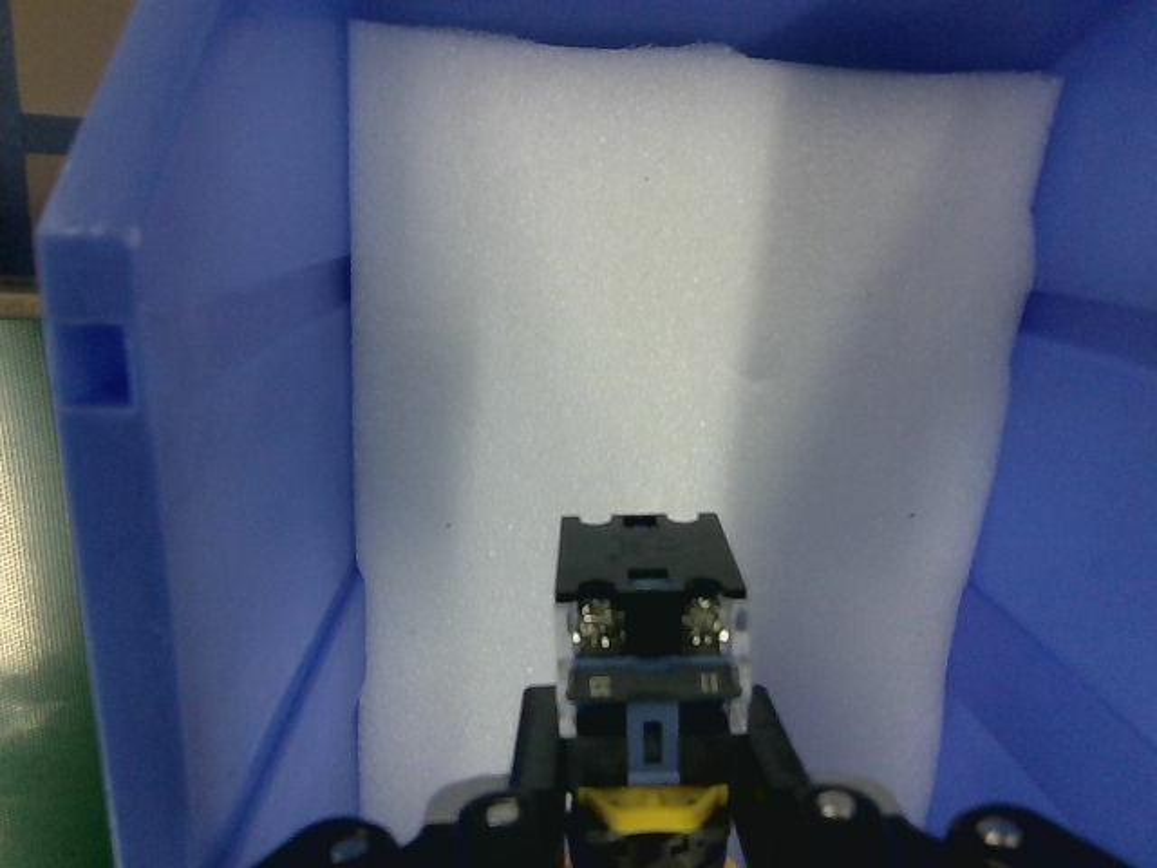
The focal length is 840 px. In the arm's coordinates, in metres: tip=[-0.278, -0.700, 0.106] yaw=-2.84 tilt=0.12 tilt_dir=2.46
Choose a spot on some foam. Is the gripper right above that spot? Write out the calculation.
Foam: at (684, 281)
Spot straight below the gripper: (644, 736)
Gap right in the image ≈ 0.022 m
Gap up in the image ≈ 0.083 m
Image right, in the arm's axes = (cos(yaw), sin(yaw)) = (cos(-2.84), sin(-2.84)) = (-0.955, -0.297)
Image up, in the arm's axes = (-sin(yaw), cos(yaw)) = (0.297, -0.955)
Move = gap right * image right + gap up * image up = 0.022 * (-0.955, -0.297) + 0.083 * (0.297, -0.955) = (0.004, -0.086) m
Goal = tip + move = (-0.278, -0.700) + (0.004, -0.086) = (-0.274, -0.786) m
Distance to move = sqrt(0.004^2 + (-0.086)^2) = 0.086 m
Lined up (within 0.02 m)? 0.086 >= 0.02, so no
